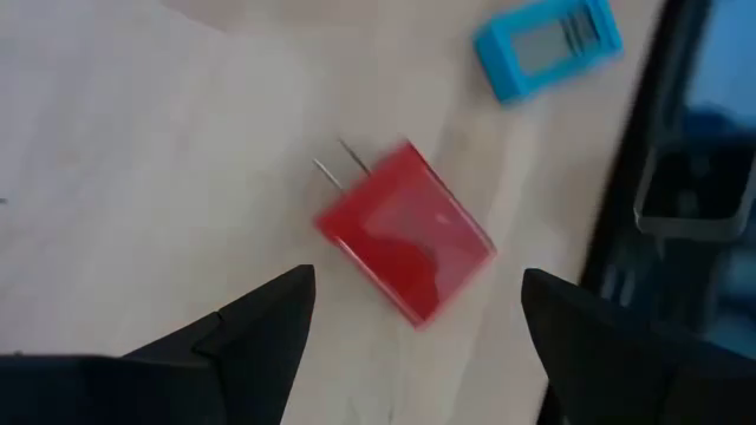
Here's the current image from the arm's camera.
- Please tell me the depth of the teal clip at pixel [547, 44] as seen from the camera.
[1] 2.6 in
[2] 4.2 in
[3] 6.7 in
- 3
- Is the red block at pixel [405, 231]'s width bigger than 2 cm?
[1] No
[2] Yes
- 2
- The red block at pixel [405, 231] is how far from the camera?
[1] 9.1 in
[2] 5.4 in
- 2
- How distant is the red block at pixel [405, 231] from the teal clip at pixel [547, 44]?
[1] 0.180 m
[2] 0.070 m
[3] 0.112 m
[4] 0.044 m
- 3
